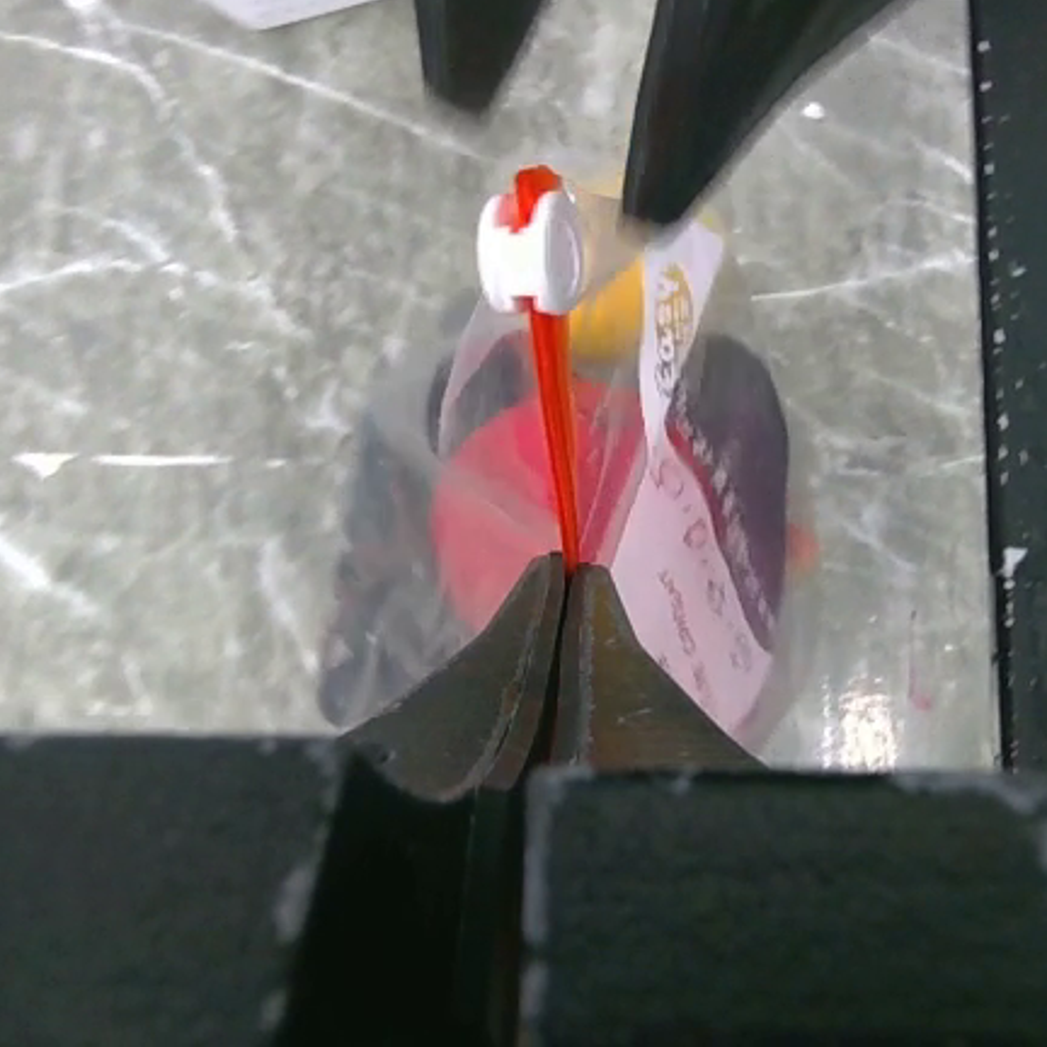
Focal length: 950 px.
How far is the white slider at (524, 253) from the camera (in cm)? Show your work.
Actual size ≈ 1.4 cm
Edge pixels: (478, 253), (582, 253)
Size in pixels = 582 - 478 = 104 px
Depth = focal length * actual size / size in pixels = 950 * 1.4 / 104 = 12.8 cm
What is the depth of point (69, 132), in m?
0.452
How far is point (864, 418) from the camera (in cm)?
41.4
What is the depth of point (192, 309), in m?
0.434
